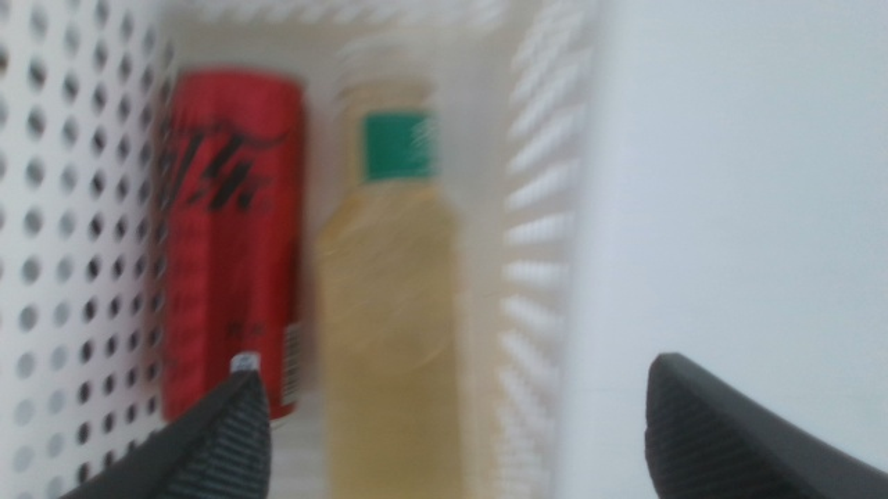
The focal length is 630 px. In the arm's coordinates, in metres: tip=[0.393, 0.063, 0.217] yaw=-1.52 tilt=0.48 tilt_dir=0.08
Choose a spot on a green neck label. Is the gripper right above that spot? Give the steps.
Green neck label: pixel (398, 154)
Going straight down, the gripper lands at: (467, 348)
Error right in the image ≈ -0.023 m
Error up in the image ≈ 0.078 m
Image right, in the arm's axes = (cos(yaw), sin(yaw)) = (cos(-1.52), sin(-1.52)) = (0.051, -0.999)
Image up, in the arm's axes = (-sin(yaw), cos(yaw)) = (0.999, 0.051)
Move = error right · image right + error up · image up = -0.023 · (0.051, -0.999) + 0.078 · (0.999, 0.051) = (0.077, 0.027) m
Goal = tip + move = (0.393, 0.063) + (0.077, 0.027) = (0.470, 0.090) m
Distance to move = √(0.077² + 0.027²) = 0.082 m
Lined up (within 0.02 m)? 0.082 ≥ 0.02, so no
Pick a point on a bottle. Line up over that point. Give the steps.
Bottle: pixel (386, 241)
Going straight down, the gripper lands at: (467, 348)
Error right in the image ≈ -0.029 m
Error up in the image ≈ 0.045 m
Image right, in the arm's axes = (cos(yaw), sin(yaw)) = (cos(-1.52), sin(-1.52)) = (0.051, -0.999)
Image up, in the arm's axes = (-sin(yaw), cos(yaw)) = (0.999, 0.051)
Move = error right · image right + error up · image up = -0.029 · (0.051, -0.999) + 0.045 · (0.999, 0.051) = (0.043, 0.031) m
Goal = tip + move = (0.393, 0.063) + (0.043, 0.031) = (0.436, 0.094) m
Distance to move = √(0.043² + 0.031²) = 0.053 m
Lined up before the move (within 0.02 m)? 0.053 ≥ 0.02, so no
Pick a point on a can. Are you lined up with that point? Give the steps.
Can: pixel (232, 164)
Going straight down, the gripper lands at: (467, 348)
Error right in the image ≈ -0.081 m
Error up in the image ≈ 0.074 m
Image right, in the arm's axes = (cos(yaw), sin(yaw)) = (cos(-1.52), sin(-1.52)) = (0.051, -0.999)
Image up, in the arm's axes = (-sin(yaw), cos(yaw)) = (0.999, 0.051)
Move = error right · image right + error up · image up = -0.081 · (0.051, -0.999) + 0.074 · (0.999, 0.051) = (0.070, 0.085) m
Goal = tip + move = (0.393, 0.063) + (0.070, 0.085) = (0.463, 0.148) m
Distance to move = √(0.070² + 0.085²) = 0.110 m
Lined up (within 0.02 m)? 0.110 ≥ 0.02, so no
